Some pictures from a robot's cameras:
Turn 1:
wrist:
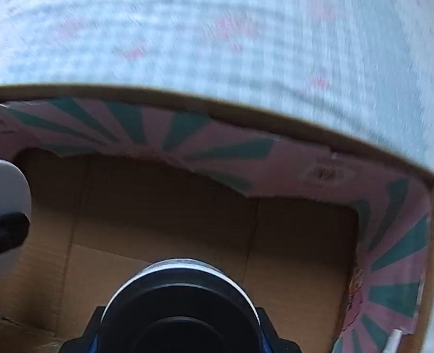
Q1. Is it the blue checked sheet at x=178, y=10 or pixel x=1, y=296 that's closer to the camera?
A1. Pixel x=1, y=296.

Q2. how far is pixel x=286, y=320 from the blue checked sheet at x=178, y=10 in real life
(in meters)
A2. 0.275 m.

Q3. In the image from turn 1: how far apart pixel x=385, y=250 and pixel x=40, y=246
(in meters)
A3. 0.239 m.

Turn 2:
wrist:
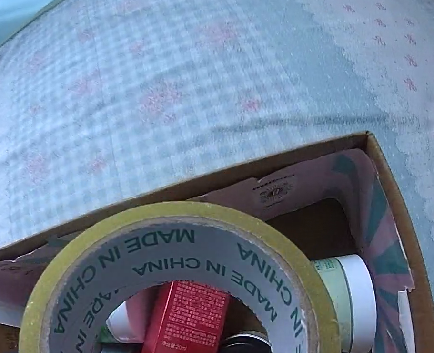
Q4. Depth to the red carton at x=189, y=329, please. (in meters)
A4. 0.149 m.

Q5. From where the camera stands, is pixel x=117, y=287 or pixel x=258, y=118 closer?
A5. Pixel x=117, y=287.

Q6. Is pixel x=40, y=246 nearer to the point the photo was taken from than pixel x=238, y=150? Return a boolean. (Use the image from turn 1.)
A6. False

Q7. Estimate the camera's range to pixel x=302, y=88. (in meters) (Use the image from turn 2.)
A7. 0.249 m.

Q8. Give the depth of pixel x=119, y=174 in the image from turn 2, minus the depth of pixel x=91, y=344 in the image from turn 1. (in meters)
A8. 0.180 m.

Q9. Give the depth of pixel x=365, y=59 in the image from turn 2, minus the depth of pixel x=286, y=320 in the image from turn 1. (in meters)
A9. 0.065 m.

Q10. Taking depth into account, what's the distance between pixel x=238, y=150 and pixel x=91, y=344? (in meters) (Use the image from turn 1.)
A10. 0.108 m.

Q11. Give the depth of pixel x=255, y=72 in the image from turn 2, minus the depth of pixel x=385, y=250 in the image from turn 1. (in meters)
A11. 0.112 m.

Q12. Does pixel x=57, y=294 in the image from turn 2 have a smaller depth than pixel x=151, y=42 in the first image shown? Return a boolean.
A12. True

